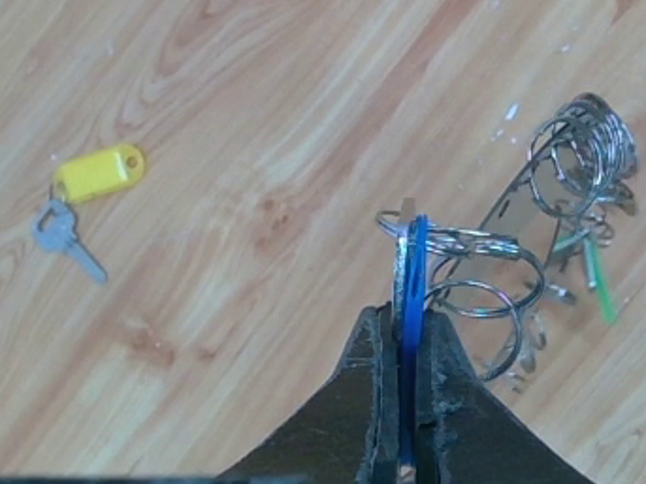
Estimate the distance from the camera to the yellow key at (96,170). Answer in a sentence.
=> From the lens, the yellow key at (96,170) is about 43.0 cm away.
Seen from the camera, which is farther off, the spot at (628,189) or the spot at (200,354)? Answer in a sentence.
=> Depth comparison of the spot at (628,189) and the spot at (200,354): the farther is the spot at (200,354).
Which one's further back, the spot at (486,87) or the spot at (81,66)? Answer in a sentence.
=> Of the spot at (486,87) and the spot at (81,66), the one farther from the camera is the spot at (81,66).
